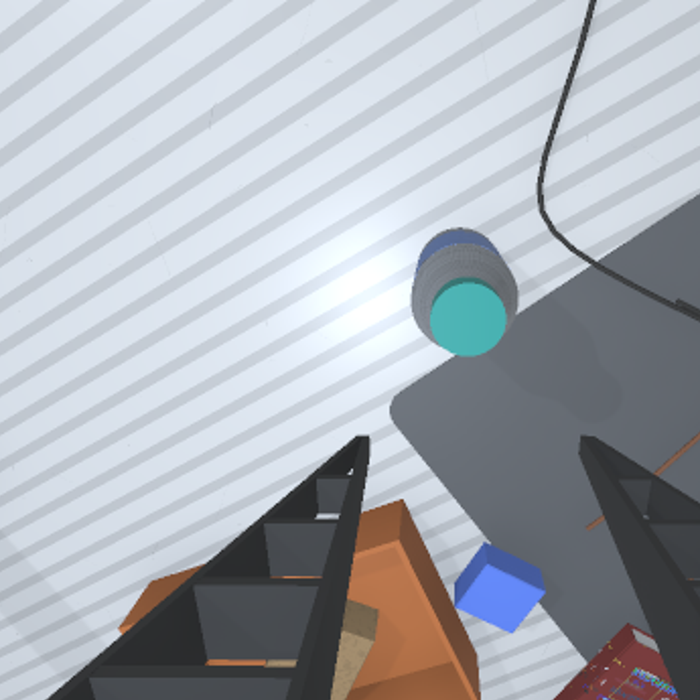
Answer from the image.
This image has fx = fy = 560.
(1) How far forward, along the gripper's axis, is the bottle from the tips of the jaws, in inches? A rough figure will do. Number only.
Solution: 4
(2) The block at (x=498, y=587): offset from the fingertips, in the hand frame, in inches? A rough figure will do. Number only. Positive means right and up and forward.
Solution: +1, -8, +7
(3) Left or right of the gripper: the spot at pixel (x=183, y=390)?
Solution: left
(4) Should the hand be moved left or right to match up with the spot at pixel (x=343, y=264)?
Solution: left
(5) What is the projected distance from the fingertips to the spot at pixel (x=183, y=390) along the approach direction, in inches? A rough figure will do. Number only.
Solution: 8
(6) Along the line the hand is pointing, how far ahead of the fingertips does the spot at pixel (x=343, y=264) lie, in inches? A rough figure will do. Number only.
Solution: 8
